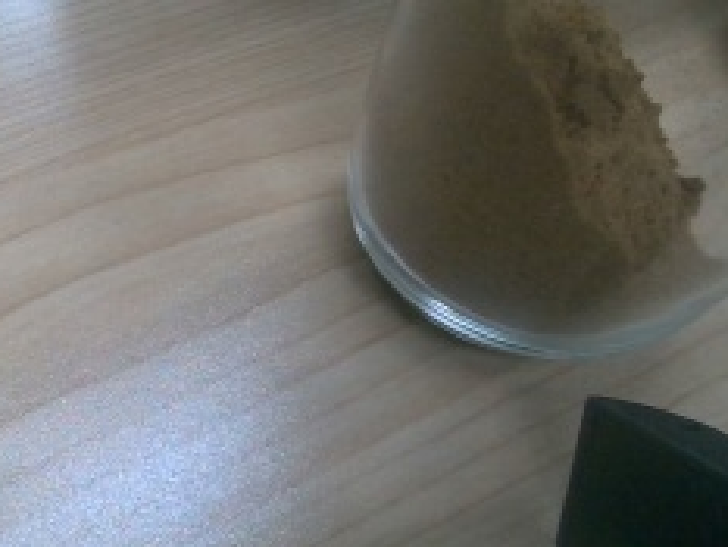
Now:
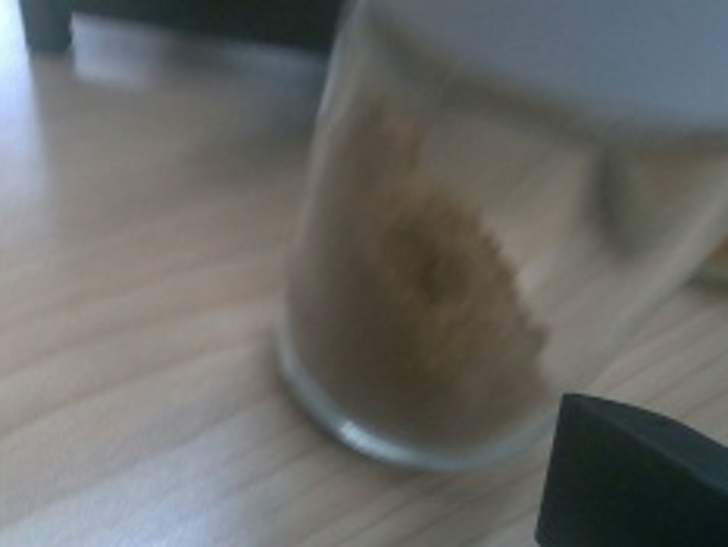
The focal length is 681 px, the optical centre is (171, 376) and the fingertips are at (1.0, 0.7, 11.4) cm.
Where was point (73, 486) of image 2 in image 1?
[94, 374]
